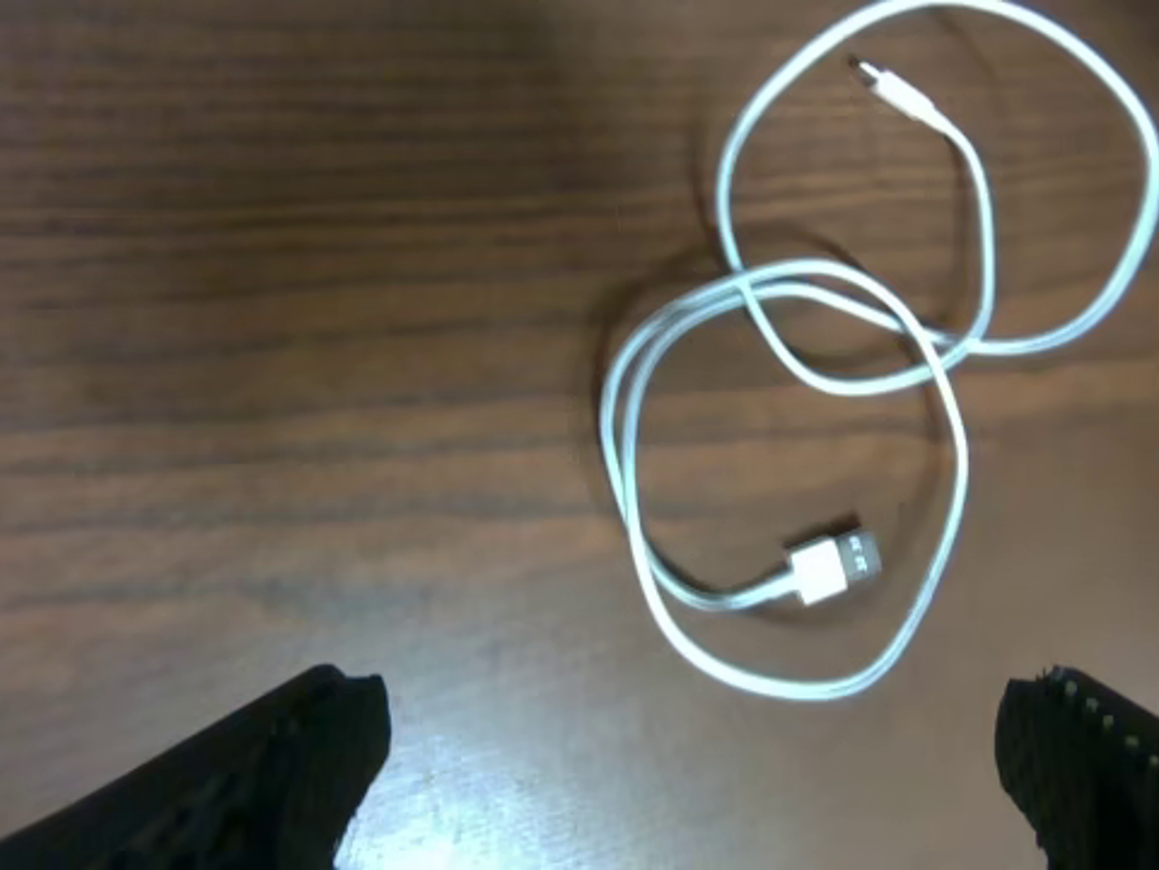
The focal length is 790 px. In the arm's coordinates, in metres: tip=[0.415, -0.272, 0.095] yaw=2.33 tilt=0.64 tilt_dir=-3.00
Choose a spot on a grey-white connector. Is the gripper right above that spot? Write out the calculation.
Grey-white connector: pixel (834, 564)
Spot straight below the gripper: (523, 591)
Offset right in the picture: about 0.085 m
Offset up in the picture: about 0.004 m
Picture right, in the arm's axes = (cos(yaw), sin(yaw)) = (cos(2.33), sin(2.33)) = (-0.688, 0.725)
Picture up, in the arm's axes = (-sin(yaw), cos(yaw)) = (-0.725, -0.688)
Move = offset right * picture right + offset up * picture up = 0.085 * (-0.688, 0.725) + 0.004 * (-0.725, -0.688) = (-0.061, 0.059) m
Target = tip + move = (0.415, -0.272) + (-0.061, 0.059) = (0.354, -0.213) m
Distance to move = sqrt((-0.061)^2 + 0.059^2) = 0.085 m
Lined up (within 0.02 m)? 0.085 >= 0.02, so no
